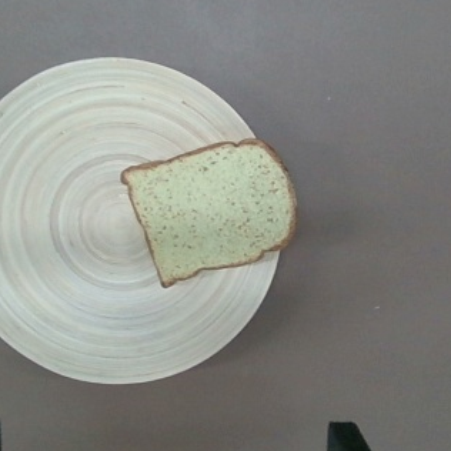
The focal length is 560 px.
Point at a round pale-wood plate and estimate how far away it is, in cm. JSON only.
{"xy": [56, 270], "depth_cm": 52.5}
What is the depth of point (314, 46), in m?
0.506
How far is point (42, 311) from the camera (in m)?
0.525
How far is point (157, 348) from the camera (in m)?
0.526
